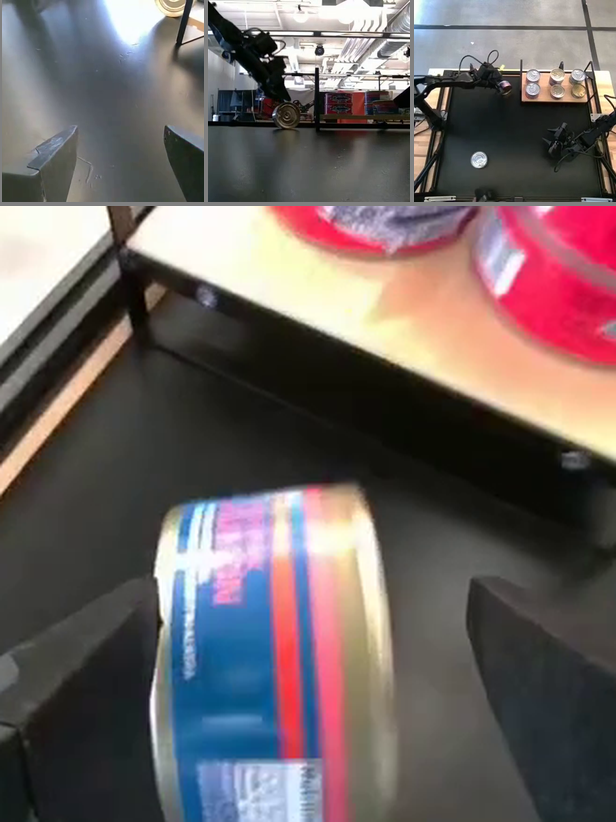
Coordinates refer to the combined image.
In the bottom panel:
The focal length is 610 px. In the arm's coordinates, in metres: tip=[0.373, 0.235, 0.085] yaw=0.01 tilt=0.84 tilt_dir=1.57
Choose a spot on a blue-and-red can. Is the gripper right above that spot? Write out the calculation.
Blue-and-red can: pixel (267, 656)
Going straight down, the gripper lands at: (322, 608)
Offset right in the image ≈ -0.010 m
Offset up in the image ≈ -0.009 m
Image right, in the arm's axes = (cos(yaw), sin(yaw)) = (cos(0.01), sin(0.01)) = (1.000, 0.010)
Image up, in the arm's axes = (-sin(yaw), cos(yaw)) = (-0.010, 1.000)
Move = offset right × image right + offset up × image up = -0.010 × (1.000, 0.010) + (-0.009) × (-0.010, 1.000) = (-0.010, -0.009) m
Target = tip + move = (0.373, 0.235) + (-0.010, -0.009) = (0.363, 0.226) m
Distance to move = √((-0.010)² + (-0.009)²) = 0.013 m
Lined up (within 0.02 m)? 0.013 < 0.02, so yes
